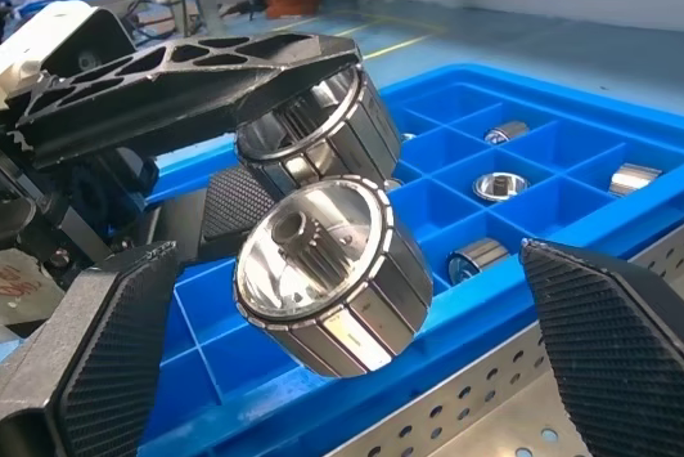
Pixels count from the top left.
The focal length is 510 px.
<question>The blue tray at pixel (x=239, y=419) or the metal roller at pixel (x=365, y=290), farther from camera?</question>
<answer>the blue tray</answer>
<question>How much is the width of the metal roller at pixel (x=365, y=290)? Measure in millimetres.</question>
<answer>~38 millimeters</answer>
